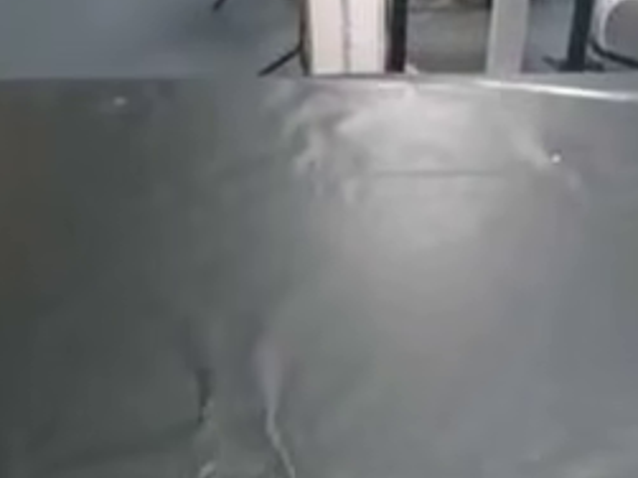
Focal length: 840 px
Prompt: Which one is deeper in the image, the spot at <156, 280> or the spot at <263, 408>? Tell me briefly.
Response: The spot at <156, 280> is farther.

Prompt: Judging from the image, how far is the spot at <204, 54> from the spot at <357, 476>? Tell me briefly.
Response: It comes to 274.6 centimeters.

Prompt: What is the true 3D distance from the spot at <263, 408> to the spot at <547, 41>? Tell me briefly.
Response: That's roughly 281.3 centimeters.

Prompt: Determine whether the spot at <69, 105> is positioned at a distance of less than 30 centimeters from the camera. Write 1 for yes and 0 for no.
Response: 0

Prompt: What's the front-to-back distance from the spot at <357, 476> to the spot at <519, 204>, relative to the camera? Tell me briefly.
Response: It's 16.0 centimeters farther away.

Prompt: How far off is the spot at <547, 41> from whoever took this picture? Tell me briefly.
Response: About 292.2 centimeters from the camera.

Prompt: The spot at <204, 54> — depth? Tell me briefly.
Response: Roughly 291.5 centimeters.

